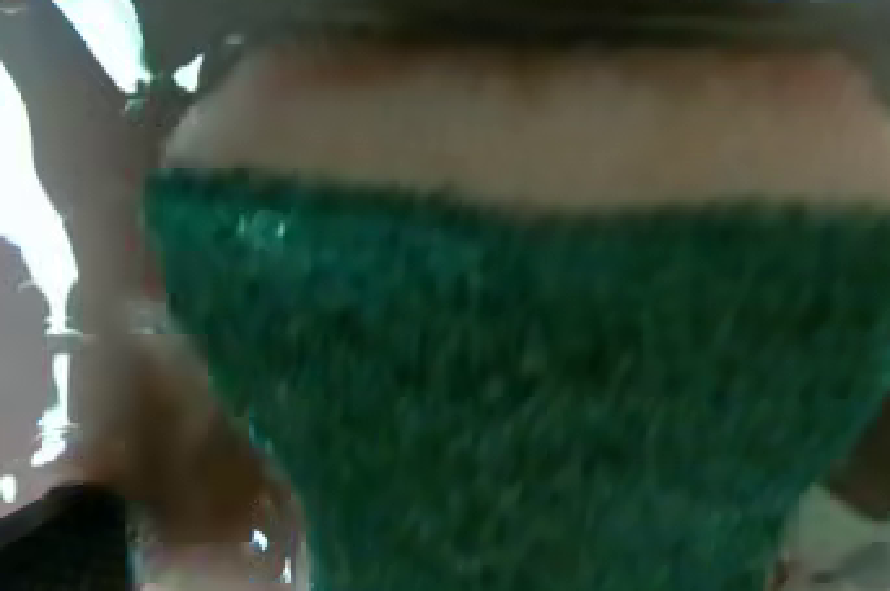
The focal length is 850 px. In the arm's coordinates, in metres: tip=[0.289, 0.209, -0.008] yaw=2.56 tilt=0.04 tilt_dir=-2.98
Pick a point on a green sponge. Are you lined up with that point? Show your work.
Green sponge: at (566, 400)
Going straight down, the gripper lands at: (535, 521)
Error right in the image ≈ 0.001 m
Error up in the image ≈ 0.031 m
Image right, in the arm's axes = (cos(yaw), sin(yaw)) = (cos(2.56), sin(2.56)) = (-0.836, 0.549)
Image up, in the arm's axes = (-sin(yaw), cos(yaw)) = (-0.549, -0.836)
Move = error right * image right + error up * image up = 0.001 * (-0.836, 0.549) + 0.031 * (-0.549, -0.836) = (-0.018, -0.025) m
Target = tip + move = (0.289, 0.209) + (-0.018, -0.025) = (0.271, 0.184) m
Length of the move = sqrt((-0.018)^2 + (-0.025)^2) = 0.031 m
Lined up (within 0.02 m)? 0.031 >= 0.02, so no
